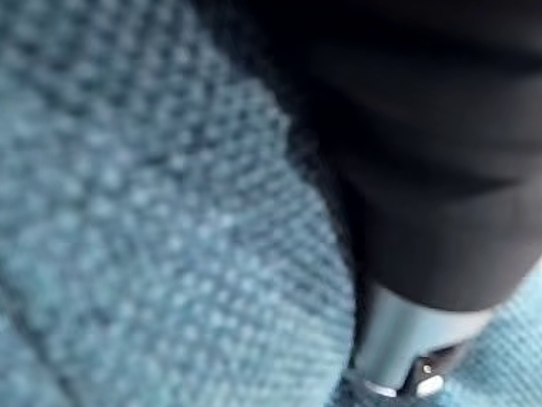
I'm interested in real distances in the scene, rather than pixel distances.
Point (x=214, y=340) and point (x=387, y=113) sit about 37 millimetres from each other.
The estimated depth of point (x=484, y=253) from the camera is 59 millimetres.
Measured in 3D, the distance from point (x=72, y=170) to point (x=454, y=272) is 52 millimetres.
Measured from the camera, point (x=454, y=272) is 62 millimetres away.
